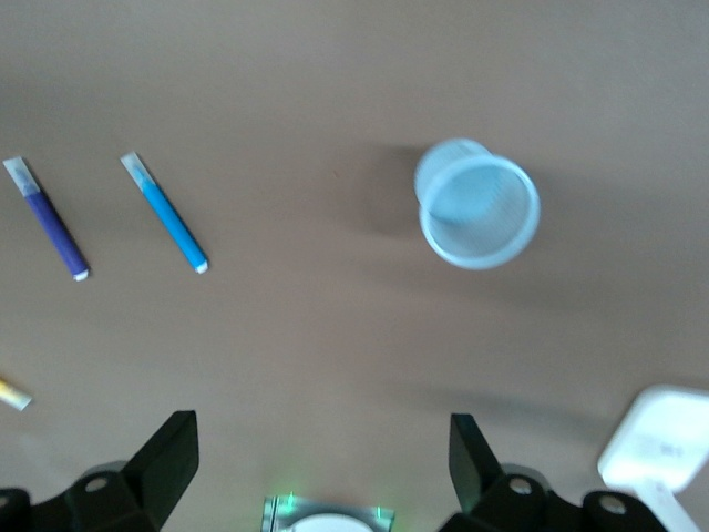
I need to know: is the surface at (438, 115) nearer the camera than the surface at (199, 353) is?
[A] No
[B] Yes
B
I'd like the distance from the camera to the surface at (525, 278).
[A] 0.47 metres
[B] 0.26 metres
A
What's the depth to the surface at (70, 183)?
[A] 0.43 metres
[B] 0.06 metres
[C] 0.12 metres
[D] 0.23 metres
A
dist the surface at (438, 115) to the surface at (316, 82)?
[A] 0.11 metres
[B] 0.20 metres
A
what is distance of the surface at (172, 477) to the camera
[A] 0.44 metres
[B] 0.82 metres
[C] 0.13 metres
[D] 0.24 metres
C
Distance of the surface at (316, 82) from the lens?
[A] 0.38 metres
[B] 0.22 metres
A
